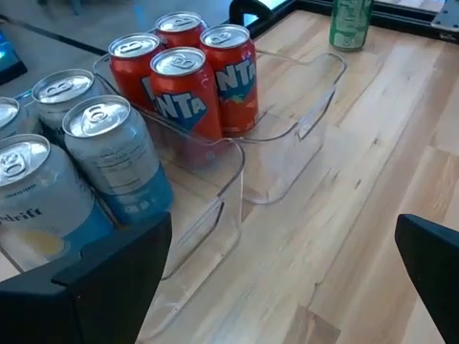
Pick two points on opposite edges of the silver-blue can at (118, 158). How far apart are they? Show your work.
Actual size ≈ 6.2 cm
Endpoints: (86, 175), (152, 141)
Size in the image = sqrt((152 - 86)^2 + (175 - 141)^2) = 74 px
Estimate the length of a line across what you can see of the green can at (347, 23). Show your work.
Actual size ≈ 6.1 cm
Endpoints: (332, 22), (368, 26)
Size in the image = sqrt((368 - 332)^2 + (26 - 22)^2) = 36 px
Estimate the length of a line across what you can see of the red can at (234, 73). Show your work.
Actual size ≈ 12.7 cm
Endpoints: (222, 25), (249, 129)
Size in the image = sqrt((249 - 222)^2 + (129 - 25)^2) = 107 px
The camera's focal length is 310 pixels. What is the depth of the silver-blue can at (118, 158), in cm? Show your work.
Depth = focal length * actual size / size in the image = 310 * 6.2 / 74 = 26.0 cm
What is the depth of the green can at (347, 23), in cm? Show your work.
Depth = focal length * actual size / size in the image = 310 * 6.1 / 36 = 52.5 cm
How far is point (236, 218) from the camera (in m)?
0.335
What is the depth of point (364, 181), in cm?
36.1
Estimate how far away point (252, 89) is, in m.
0.375
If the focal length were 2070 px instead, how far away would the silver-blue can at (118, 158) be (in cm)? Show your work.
Depth = focal length * actual size / size in the image = 2070 * 6.2 / 74 = 173.4 cm
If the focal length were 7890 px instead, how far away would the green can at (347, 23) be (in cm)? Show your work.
Depth = focal length * actual size / size in the image = 7890 * 6.1 / 36 = 1336.9 cm
